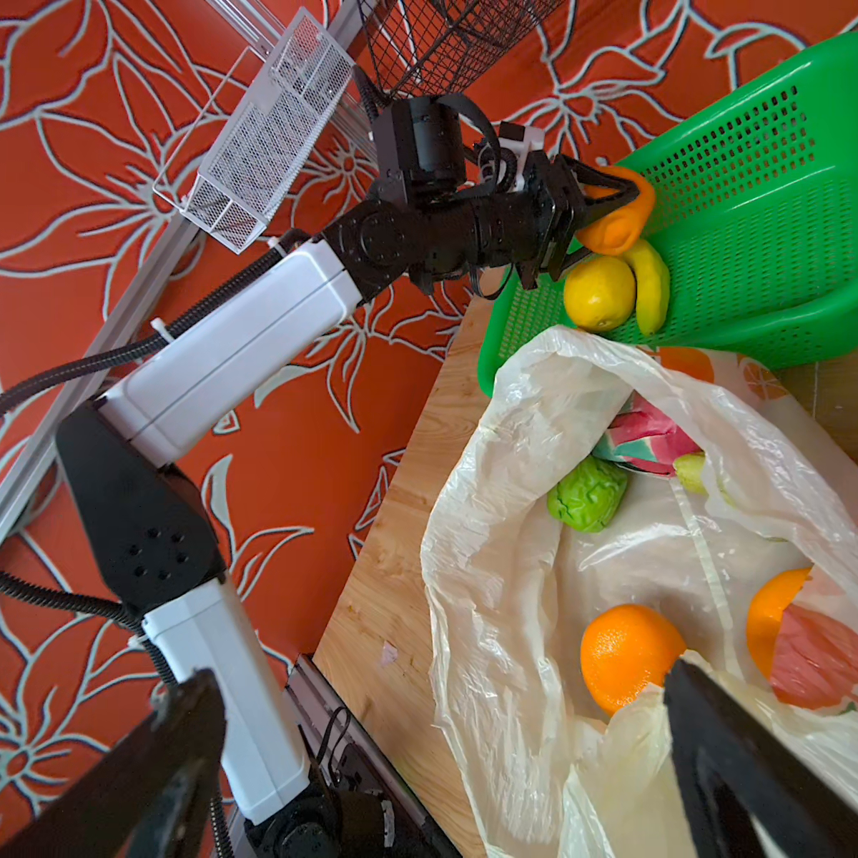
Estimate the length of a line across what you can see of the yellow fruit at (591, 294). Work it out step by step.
Physical span: about 7.3 cm
Opposite edges: (564, 294), (635, 294)
Apparent span = 635 - 564 = 71 px
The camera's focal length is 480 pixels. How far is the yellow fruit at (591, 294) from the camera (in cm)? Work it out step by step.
Distance = focal length * physical span / apparent span = 480 * 7.3 / 71 = 49.4 cm
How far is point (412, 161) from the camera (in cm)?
38.2
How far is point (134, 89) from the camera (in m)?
0.62
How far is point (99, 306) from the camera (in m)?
0.60
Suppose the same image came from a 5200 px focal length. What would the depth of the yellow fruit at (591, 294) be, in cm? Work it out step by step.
Distance = focal length * physical span / apparent span = 5200 * 7.3 / 71 = 534.6 cm
